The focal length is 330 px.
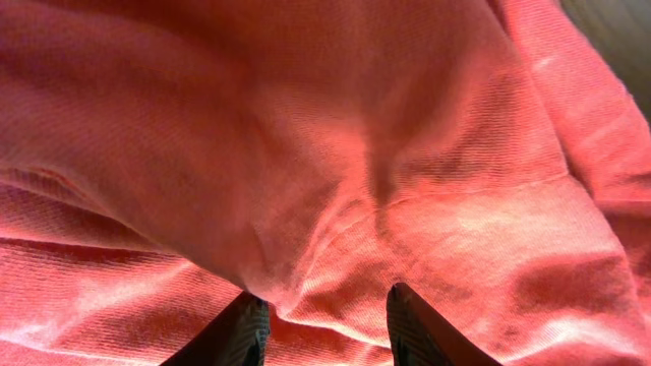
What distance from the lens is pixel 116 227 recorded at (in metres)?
0.09

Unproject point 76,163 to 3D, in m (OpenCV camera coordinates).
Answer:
(-0.055, -0.005, 0.072)

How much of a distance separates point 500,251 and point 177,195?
0.362 feet

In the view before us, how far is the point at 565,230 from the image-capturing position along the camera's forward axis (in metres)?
0.12

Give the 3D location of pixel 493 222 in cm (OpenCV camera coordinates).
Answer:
(5.8, 1.3, 11.5)

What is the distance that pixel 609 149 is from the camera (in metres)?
0.12

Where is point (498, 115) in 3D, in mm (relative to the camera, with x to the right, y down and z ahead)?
(50, -20, 96)

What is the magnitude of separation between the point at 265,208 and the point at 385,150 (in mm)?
40

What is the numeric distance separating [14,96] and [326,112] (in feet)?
0.23

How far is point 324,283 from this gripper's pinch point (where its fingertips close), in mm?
18

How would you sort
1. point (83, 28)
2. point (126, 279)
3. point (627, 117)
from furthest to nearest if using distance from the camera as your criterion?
point (627, 117)
point (126, 279)
point (83, 28)

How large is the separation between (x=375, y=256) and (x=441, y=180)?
3.4 cm

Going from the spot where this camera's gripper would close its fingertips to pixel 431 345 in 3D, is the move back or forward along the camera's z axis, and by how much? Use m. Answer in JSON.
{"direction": "back", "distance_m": 0.035}

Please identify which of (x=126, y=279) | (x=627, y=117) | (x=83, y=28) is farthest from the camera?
(x=627, y=117)

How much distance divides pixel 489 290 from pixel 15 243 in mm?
149

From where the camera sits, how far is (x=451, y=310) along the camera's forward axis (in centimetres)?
12.6

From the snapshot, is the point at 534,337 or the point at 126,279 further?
the point at 534,337

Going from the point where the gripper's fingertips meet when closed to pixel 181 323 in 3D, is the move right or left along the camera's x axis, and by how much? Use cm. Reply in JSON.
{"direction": "left", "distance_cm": 4.5}

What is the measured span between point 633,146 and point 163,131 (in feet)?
0.52

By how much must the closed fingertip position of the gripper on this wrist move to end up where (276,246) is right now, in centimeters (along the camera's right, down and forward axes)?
(-1.4, -1.5, 0.3)

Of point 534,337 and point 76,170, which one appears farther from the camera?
point 534,337

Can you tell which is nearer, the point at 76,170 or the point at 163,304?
the point at 76,170

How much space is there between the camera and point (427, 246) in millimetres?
117

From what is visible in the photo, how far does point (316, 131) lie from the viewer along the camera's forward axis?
9.4cm

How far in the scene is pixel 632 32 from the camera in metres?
0.18

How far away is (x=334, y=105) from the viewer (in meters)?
0.09

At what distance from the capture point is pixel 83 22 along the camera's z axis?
68 millimetres
